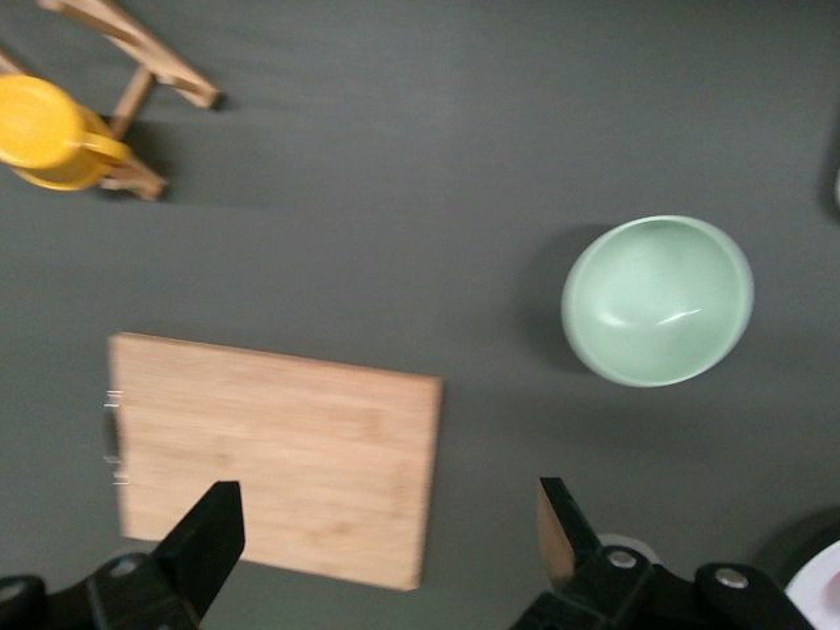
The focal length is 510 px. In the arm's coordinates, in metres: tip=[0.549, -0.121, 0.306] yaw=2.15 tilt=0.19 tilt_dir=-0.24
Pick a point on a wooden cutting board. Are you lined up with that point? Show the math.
Wooden cutting board: at (324, 442)
Going straight down, the gripper lands at: (460, 313)
Error right in the picture ≈ -0.135 m
Error up in the picture ≈ -0.132 m
Picture right, in the arm's axes = (cos(yaw), sin(yaw)) = (cos(2.15), sin(2.15)) = (-0.547, 0.837)
Picture up, in the arm's axes = (-sin(yaw), cos(yaw)) = (-0.837, -0.547)
Move = error right × picture right + error up × picture up = -0.135 × (-0.547, 0.837) + (-0.132) × (-0.837, -0.547) = (0.184, -0.041) m
New position = tip + move = (0.549, -0.121) + (0.184, -0.041) = (0.733, -0.162) m
Distance to move = √(0.184² + (-0.041)²) = 0.189 m
Lined up (within 0.02 m)? 0.189 ≥ 0.02, so no
